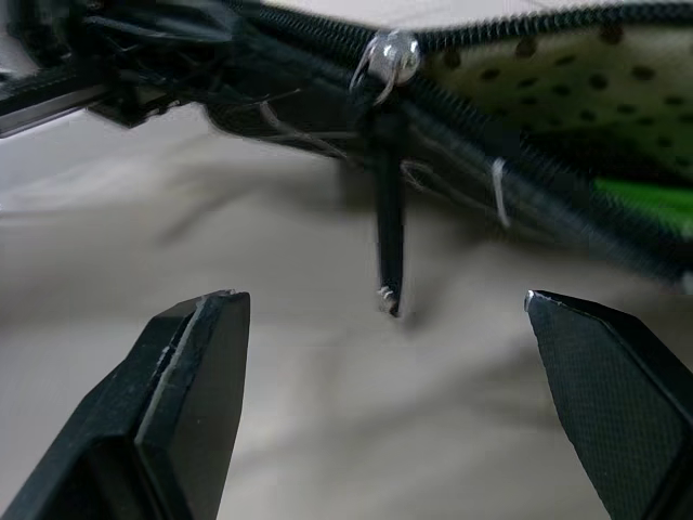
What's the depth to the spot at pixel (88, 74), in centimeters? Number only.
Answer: 13.6
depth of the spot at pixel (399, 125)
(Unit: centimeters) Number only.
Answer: 9.5
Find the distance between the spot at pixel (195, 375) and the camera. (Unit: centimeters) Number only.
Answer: 6.3
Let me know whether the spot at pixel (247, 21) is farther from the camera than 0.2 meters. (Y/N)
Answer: N
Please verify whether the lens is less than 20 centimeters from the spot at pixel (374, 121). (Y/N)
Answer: Y
